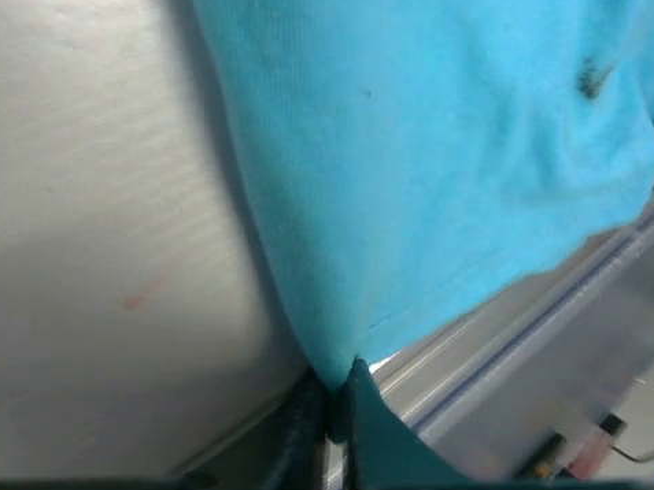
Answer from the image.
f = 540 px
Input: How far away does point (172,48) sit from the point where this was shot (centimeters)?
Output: 7.4
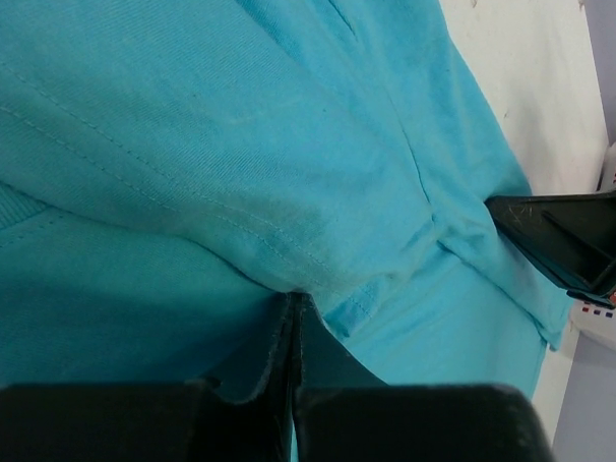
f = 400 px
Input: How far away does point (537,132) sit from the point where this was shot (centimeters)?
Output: 33.5
